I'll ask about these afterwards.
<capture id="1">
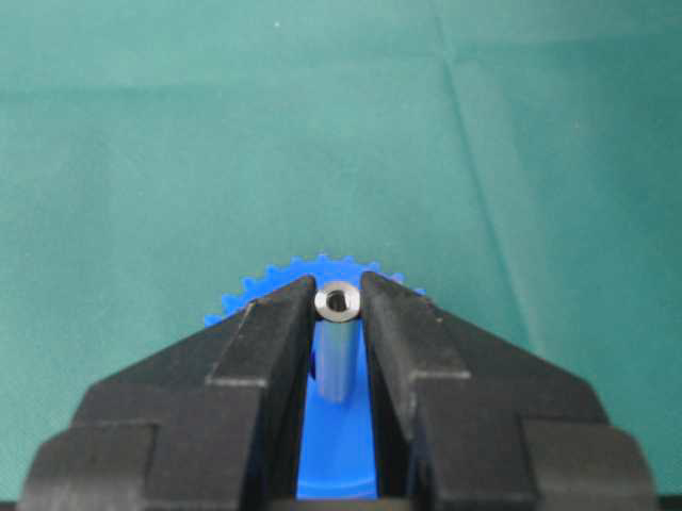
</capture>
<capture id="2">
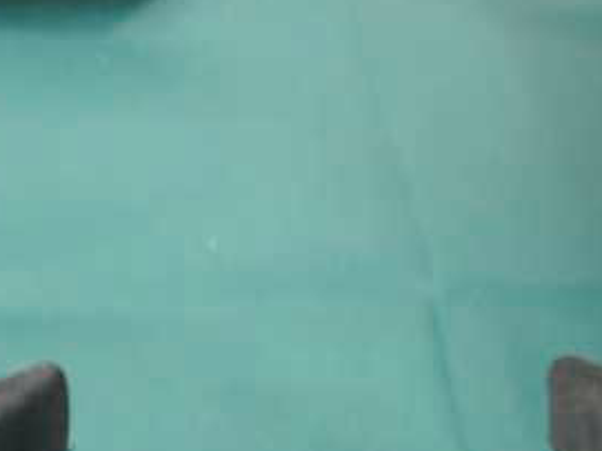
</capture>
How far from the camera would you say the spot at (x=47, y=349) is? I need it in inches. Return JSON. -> {"estimate_in": 20.0}
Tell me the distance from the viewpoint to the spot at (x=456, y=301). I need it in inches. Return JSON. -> {"estimate_in": 21.3}
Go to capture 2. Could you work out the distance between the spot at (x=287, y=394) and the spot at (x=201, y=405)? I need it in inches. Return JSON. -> {"estimate_in": 1.2}
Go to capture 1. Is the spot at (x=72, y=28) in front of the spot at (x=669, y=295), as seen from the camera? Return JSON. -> {"estimate": false}
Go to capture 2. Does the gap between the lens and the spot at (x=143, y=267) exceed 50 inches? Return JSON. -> {"estimate": false}
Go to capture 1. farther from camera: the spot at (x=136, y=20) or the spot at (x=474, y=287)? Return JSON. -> {"estimate": "spot at (x=136, y=20)"}
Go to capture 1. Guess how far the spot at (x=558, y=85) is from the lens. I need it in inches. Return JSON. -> {"estimate_in": 11.8}
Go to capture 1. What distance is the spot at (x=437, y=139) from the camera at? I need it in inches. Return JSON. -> {"estimate_in": 11.2}
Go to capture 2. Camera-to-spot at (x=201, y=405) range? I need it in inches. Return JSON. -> {"estimate_in": 19.3}
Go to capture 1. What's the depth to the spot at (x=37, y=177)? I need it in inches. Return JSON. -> {"estimate_in": 10.6}
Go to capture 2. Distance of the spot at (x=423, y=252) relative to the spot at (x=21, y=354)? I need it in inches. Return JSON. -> {"estimate_in": 6.3}
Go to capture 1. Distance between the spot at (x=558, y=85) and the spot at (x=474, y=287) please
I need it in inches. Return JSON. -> {"estimate_in": 4.3}
